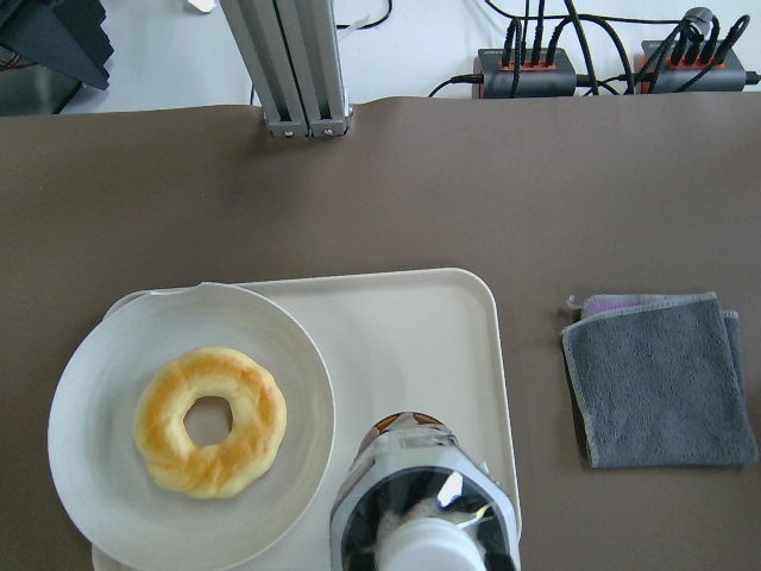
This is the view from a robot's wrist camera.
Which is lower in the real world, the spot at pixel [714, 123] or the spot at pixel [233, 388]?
the spot at pixel [714, 123]

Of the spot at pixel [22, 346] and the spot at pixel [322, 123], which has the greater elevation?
the spot at pixel [322, 123]

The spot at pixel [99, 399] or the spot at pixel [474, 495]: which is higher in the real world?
the spot at pixel [474, 495]

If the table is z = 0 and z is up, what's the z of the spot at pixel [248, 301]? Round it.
1 in

